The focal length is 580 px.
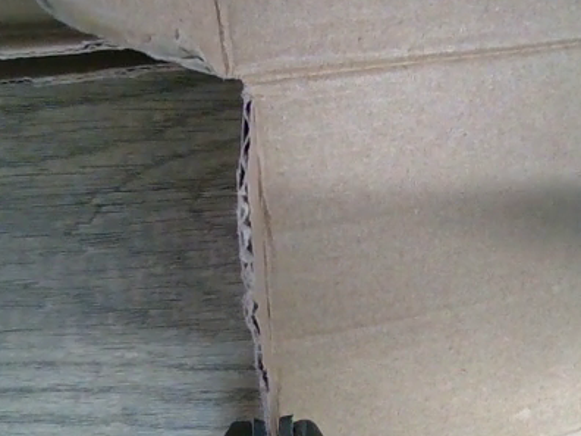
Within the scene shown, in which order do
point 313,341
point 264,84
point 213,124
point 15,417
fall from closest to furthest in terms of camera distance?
point 264,84
point 313,341
point 15,417
point 213,124

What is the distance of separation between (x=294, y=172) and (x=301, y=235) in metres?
0.012

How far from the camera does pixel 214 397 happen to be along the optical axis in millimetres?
192

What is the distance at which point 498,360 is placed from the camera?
132 mm

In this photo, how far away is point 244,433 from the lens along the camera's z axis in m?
0.083

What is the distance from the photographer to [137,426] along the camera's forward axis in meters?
0.185

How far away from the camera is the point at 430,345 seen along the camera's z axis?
12.6 cm

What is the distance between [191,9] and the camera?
80 millimetres

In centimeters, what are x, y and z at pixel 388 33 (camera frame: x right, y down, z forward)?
(1.6, -3.1, 9.7)

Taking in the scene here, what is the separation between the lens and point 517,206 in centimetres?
12.1

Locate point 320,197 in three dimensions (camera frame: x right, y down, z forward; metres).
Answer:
(0.005, -0.004, 0.102)

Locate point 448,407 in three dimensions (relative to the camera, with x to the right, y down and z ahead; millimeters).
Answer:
(36, 43, 131)

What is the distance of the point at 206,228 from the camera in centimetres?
20.3

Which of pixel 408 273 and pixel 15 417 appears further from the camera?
pixel 15 417

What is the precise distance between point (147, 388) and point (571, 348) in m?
0.128

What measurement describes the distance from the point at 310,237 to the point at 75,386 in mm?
120

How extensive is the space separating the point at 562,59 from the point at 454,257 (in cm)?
4.3

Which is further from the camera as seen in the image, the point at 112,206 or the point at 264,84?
the point at 112,206

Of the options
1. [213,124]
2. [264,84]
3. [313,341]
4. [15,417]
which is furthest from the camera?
[213,124]

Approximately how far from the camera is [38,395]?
181 millimetres

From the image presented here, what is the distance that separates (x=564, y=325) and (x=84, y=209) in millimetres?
151

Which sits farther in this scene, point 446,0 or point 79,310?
point 79,310

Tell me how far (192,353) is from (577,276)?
0.120 meters
